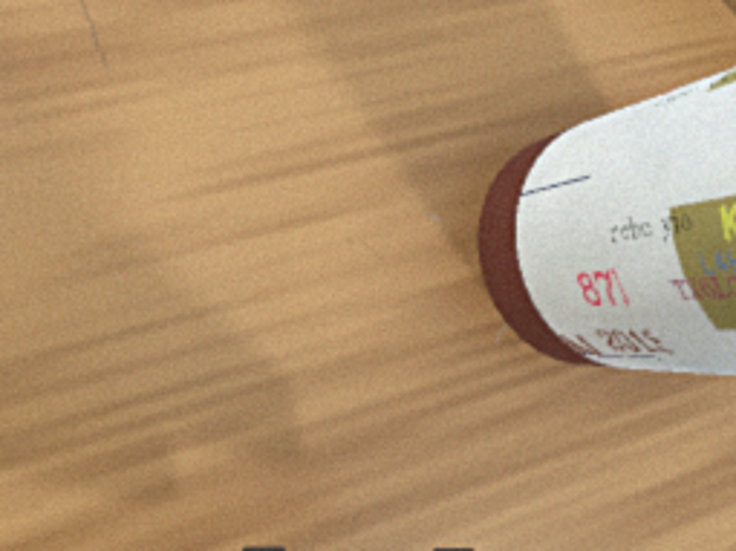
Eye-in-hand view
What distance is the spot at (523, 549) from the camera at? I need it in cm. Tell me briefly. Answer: Seen from the camera, the spot at (523, 549) lies at a depth of 18.3 cm.
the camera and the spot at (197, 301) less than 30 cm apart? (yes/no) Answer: yes
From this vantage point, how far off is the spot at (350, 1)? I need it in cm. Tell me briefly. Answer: In this image, the depth of the spot at (350, 1) is roughly 17.7 cm.
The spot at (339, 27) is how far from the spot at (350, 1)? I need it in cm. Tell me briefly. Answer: The distance separating the spot at (350, 1) and the spot at (339, 27) is roughly 0.6 cm.
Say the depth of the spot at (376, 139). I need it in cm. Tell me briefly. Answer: In camera coordinates, the spot at (376, 139) has a depth of 17.7 cm.
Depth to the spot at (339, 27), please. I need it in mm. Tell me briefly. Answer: The spot at (339, 27) is at a depth of 176 mm.
